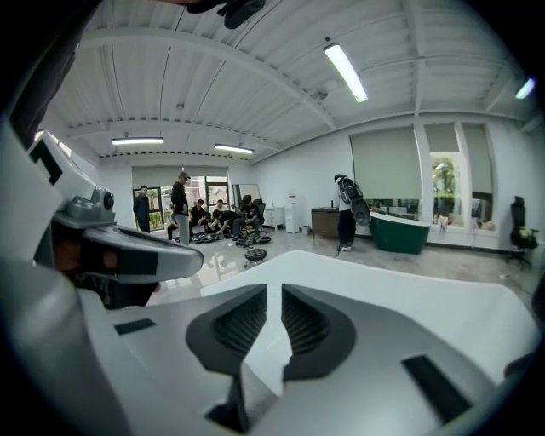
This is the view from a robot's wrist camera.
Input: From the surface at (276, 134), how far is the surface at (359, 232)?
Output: 3.46 m
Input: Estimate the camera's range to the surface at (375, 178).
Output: 2.47 m
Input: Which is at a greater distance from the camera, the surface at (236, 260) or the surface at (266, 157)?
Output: The surface at (266, 157)
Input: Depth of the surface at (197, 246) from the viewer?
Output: 3.00 m
